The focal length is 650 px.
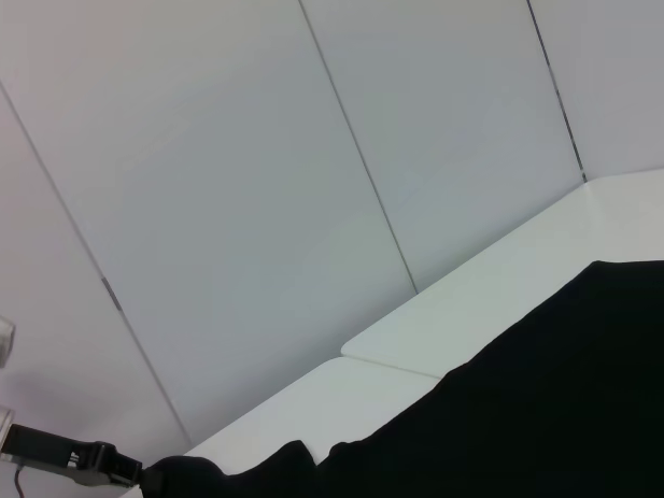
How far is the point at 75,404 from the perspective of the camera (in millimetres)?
764

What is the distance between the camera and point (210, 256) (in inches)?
32.44

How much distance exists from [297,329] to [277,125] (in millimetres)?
274

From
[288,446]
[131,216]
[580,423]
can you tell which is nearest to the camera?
[580,423]

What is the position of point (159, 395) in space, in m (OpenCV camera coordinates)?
(-0.212, 0.180, 0.807)

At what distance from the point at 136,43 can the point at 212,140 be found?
0.139 metres

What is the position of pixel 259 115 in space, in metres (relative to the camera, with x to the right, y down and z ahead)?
(-0.093, -0.172, 0.841)

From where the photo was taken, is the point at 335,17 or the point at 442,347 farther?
the point at 335,17

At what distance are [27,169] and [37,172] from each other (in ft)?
0.033

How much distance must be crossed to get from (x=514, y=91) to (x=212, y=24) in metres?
0.482

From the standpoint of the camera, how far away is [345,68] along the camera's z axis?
892 millimetres

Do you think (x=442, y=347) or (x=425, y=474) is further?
(x=442, y=347)

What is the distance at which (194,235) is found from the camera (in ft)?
2.668

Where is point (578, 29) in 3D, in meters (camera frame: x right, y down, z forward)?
(0.365, -0.325, 0.972)

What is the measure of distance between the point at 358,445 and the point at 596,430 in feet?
0.701

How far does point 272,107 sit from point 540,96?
45.6 cm

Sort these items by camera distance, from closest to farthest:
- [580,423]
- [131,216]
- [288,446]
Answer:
[580,423] < [288,446] < [131,216]

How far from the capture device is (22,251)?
72.8 cm

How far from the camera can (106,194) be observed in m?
0.764

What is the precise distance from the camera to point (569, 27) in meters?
0.980

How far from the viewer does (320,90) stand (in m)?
0.877

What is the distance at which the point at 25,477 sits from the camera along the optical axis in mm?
736

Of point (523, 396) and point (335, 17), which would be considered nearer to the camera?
point (523, 396)
